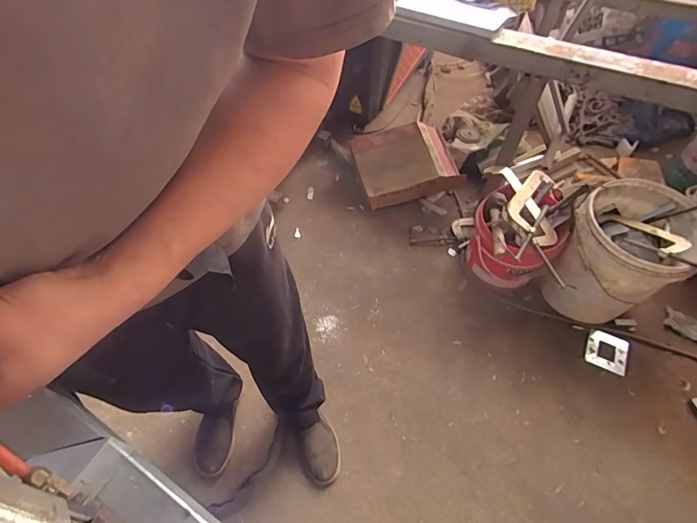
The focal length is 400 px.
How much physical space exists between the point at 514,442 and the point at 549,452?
3.78 inches

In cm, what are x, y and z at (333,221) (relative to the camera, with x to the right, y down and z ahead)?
(-7.0, -16.6, 168.5)

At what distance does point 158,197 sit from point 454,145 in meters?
1.68

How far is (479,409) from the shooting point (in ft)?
4.21

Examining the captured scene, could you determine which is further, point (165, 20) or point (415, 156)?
point (415, 156)

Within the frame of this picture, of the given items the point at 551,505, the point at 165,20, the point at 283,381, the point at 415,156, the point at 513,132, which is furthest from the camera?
the point at 415,156

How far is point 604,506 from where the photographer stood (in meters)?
1.18

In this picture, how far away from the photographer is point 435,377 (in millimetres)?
1326

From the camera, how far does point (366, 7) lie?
251mm

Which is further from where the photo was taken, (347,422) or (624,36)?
(624,36)

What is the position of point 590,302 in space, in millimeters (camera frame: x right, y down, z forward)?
(776, 133, 1372)

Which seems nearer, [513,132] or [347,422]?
[347,422]

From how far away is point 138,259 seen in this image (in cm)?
26.7

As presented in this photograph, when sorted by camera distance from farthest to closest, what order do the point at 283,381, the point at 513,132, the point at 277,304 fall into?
the point at 513,132
the point at 283,381
the point at 277,304

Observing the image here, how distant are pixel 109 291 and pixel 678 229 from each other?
5.305 ft

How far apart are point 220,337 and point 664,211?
1.42 m

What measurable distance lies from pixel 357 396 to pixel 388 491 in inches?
10.48

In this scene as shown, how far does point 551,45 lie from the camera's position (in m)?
0.95

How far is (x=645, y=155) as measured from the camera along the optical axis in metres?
2.16

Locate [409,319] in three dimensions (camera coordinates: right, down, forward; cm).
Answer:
(20.4, 20.1, 142.2)

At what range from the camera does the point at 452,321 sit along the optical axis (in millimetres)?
1449

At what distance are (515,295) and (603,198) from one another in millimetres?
424

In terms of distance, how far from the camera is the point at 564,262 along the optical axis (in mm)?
1387
